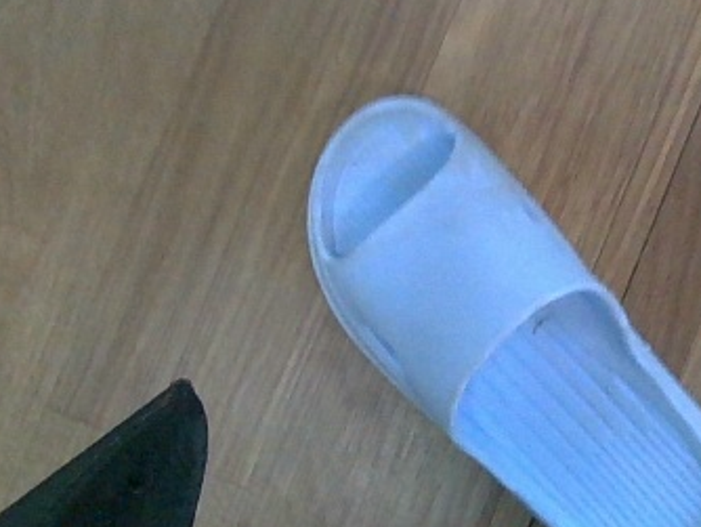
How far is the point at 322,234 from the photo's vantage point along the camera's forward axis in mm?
368

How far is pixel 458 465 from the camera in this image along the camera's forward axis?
37.8 centimetres

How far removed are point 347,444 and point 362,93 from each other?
0.525ft

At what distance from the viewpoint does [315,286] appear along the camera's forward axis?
38.8 centimetres

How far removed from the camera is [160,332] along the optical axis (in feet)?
1.30

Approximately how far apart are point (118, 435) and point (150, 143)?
0.33 meters

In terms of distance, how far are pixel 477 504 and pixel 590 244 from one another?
128mm

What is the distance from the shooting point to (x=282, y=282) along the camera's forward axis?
1.281ft

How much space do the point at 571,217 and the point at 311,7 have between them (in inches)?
6.16

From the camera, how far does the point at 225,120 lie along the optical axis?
39.9cm

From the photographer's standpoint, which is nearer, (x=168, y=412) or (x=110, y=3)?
(x=168, y=412)

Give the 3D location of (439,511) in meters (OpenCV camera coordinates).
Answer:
(0.041, 0.111, 0.377)

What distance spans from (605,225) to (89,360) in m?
0.24

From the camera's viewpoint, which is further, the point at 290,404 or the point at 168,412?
the point at 290,404

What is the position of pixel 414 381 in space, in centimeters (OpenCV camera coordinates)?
(2.7, 4.8, 34.2)

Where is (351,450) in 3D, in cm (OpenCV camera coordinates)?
(0.1, 8.4, 38.3)

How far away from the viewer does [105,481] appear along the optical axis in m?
0.08

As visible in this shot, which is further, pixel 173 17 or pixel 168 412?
pixel 173 17

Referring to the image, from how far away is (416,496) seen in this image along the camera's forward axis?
379 mm

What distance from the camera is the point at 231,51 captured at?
401mm

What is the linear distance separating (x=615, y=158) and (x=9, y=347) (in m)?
0.29
